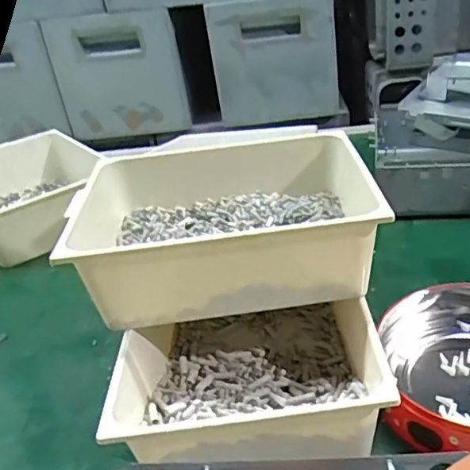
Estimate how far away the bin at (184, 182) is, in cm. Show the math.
Endpoints: (49, 258), (393, 212)
Actual size: about 43.2 cm
Size in pixels = sqrt((393 - 49)^2 + (258 - 212)^2) = 347 px
Focal length: about 570 px
Depth = focal length * actual size / size in pixels = 570 * 43.2 / 347 = 71.0 cm
